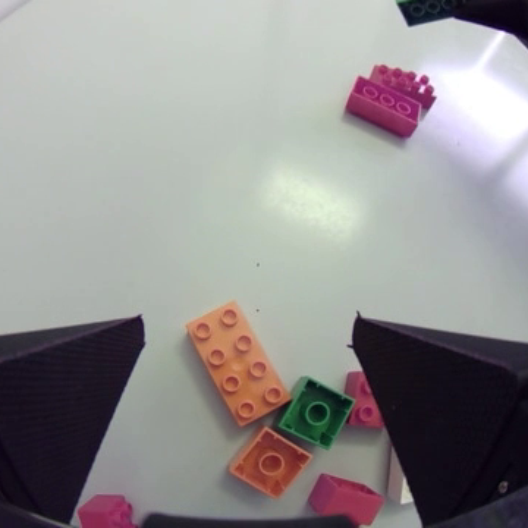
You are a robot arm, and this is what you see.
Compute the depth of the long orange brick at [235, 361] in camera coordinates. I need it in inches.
Maybe 6.5 in.
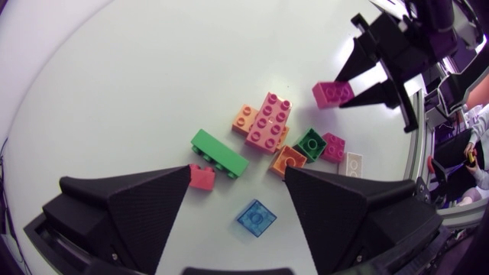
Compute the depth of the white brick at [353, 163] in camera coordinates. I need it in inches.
Maybe 7.5 in.
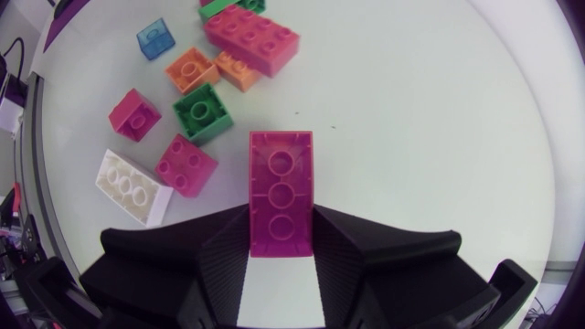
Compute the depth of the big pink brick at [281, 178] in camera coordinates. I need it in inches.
Maybe 4.0 in.
